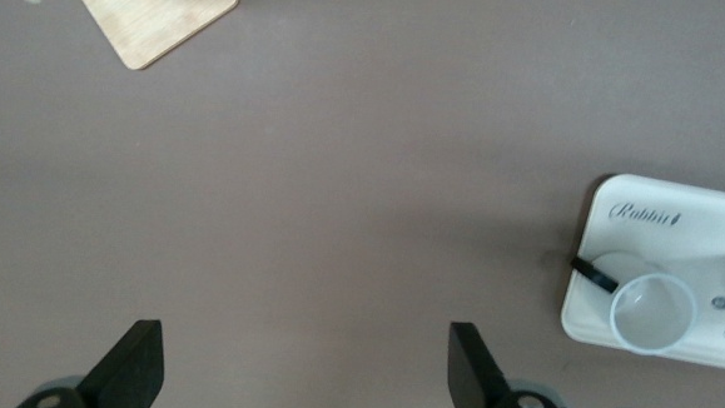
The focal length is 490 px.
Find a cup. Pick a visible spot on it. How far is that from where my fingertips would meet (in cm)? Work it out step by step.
Where the fingertips would meet: at (305, 348), depth ≈ 16.4 cm
Cup: at (653, 304), depth ≈ 58.5 cm
Forward = object depth − fingertip depth = 58.5 − 16.4 = 42.1 cm
Right of the fingertips ≈ 39.6 cm
Down from the fingertips ≈ 10.7 cm
Straight-line distance = √(forward² + right² + down²) = √(42.1² + 39.6² + 10.7²) = 58.8 cm
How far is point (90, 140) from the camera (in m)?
0.60
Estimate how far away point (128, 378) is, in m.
0.13
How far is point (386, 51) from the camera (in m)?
0.58
